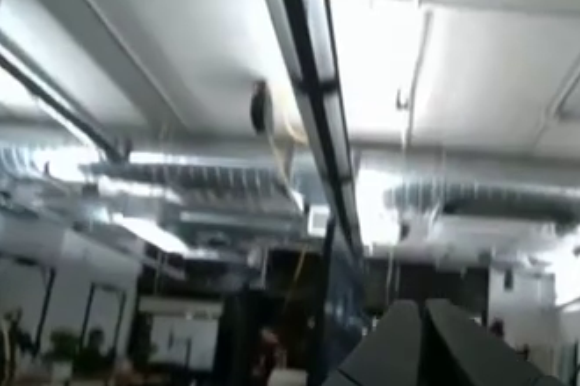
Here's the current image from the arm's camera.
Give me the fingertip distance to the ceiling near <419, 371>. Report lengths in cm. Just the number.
3.3
